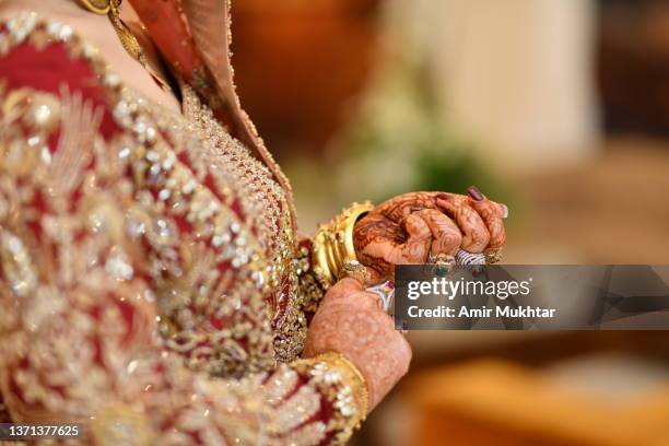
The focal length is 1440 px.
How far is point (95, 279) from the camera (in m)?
0.789
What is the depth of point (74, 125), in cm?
79.5
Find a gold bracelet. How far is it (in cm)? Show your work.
Pixel: (336, 244)
Edges: (318, 281), (355, 203)
Apparent span = √((355 − 318)² + (281 − 203)²) = 86 px
Actual span ≈ 5.8 cm
Depth = focal length × actual span ÷ apparent span = 1440 × 5.8 ÷ 86 = 97.1 cm
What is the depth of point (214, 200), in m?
0.832
